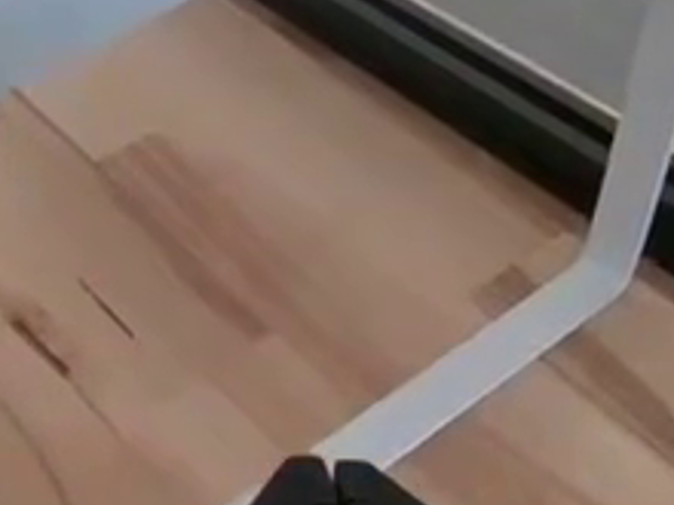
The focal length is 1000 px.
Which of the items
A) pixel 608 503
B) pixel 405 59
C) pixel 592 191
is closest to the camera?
pixel 608 503

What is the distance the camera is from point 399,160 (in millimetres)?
316

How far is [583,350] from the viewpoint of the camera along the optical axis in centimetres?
26.2

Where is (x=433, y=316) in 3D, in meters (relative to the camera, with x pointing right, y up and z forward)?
(0.025, -0.018, 0.270)

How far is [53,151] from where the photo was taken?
319 mm

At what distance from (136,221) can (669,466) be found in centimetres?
16.0

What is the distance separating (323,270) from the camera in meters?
0.282

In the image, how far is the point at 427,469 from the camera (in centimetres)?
23.6

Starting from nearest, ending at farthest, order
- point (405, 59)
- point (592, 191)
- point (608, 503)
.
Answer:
point (608, 503)
point (592, 191)
point (405, 59)

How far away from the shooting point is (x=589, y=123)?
0.980 feet

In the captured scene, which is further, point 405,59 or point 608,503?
point 405,59

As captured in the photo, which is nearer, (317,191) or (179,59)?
(317,191)

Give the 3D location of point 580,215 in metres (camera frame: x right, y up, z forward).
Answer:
(0.069, 0.010, 0.298)

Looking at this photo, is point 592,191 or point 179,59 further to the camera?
point 179,59

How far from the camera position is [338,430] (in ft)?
0.801

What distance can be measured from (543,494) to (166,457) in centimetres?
8.9

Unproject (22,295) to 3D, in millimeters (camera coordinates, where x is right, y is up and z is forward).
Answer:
(-89, -12, 274)

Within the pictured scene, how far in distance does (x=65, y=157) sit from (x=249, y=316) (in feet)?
0.303

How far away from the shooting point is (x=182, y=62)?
353mm

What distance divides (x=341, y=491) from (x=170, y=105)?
0.260 meters

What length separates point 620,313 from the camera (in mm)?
271

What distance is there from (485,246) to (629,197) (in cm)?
4.3

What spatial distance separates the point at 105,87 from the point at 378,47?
0.094m
